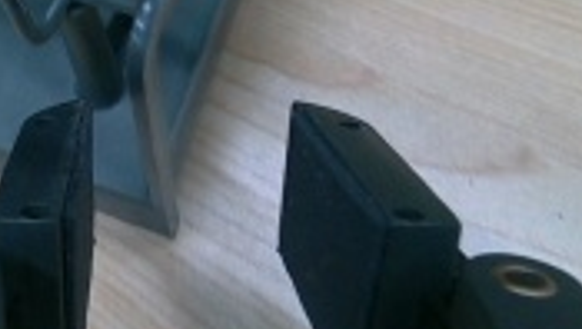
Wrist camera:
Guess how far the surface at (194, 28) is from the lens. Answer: 12.3 cm
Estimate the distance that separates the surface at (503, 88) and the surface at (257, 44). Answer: 5.0 cm
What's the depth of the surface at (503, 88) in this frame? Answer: 15.7 cm
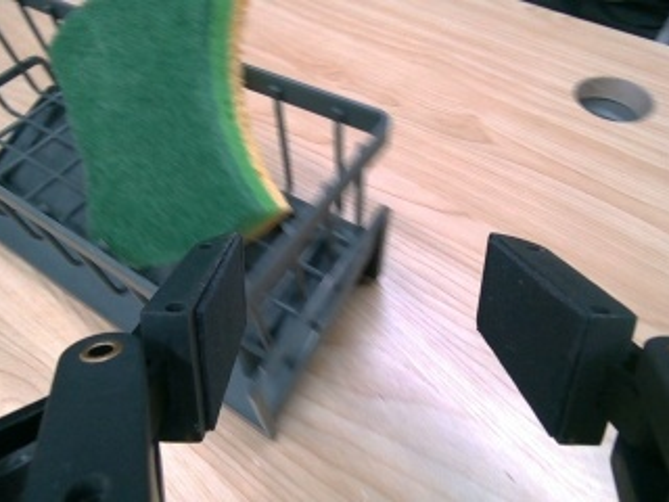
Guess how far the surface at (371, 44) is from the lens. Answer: 35.8 cm
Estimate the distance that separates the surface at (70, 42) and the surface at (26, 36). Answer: 30.8 cm
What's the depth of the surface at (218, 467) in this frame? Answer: 18.5 cm
